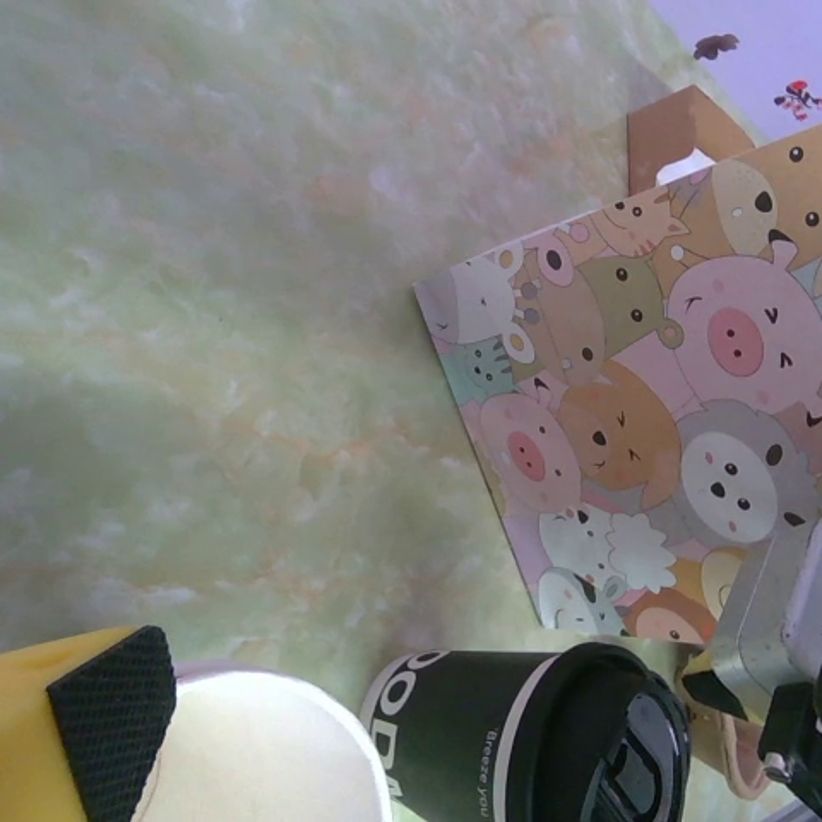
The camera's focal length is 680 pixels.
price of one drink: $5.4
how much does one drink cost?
$5.4

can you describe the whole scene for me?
the camera looks down at a greenish marbled surface, with a flat item covered in cute cartoon animals on the right and a small brown box behind it. along the bottom there's a dark cup with a black lid and a round white container. parts of the gripper, with yellow and black tips, show at the lower edges.

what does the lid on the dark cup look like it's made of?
shiny black plastic

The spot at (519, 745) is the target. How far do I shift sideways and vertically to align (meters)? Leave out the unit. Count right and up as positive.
(0.009, -0.130)

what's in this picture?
a robot or hand-held gripper's view of a marbled surface with a cartoon animal print item, a dark lidded cup and a white round container on it.

